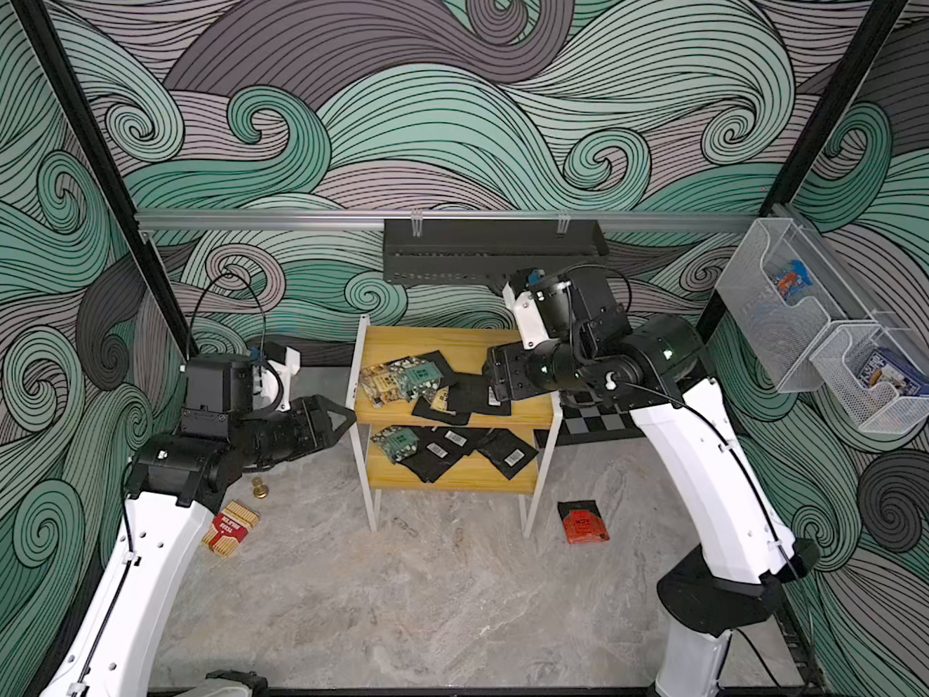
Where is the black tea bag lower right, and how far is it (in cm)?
(509, 453), 87.5 cm
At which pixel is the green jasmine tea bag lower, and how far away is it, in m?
(398, 442), 0.886 m
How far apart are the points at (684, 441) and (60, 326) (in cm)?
88.4
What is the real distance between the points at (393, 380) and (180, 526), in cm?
38.1
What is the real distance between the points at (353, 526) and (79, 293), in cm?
61.9
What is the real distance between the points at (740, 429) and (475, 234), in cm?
68.7
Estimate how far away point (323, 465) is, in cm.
106.1
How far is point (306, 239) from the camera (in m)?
1.033
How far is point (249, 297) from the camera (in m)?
1.137
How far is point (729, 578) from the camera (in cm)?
45.9
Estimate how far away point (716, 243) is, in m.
1.034
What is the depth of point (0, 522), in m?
0.685
